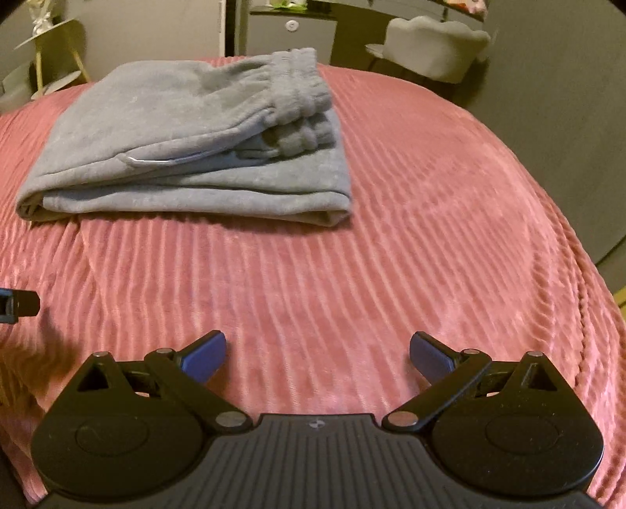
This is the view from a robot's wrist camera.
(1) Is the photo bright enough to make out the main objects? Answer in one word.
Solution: Yes
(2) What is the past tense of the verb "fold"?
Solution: The past tense of "fold" is "folded".
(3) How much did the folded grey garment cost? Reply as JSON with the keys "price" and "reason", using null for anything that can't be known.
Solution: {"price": null, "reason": "The photo does not show what the garment cost."}
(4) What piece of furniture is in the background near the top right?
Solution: A pale, rounded chair
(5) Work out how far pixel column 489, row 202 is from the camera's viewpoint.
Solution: It's 30.3 centimetres away.
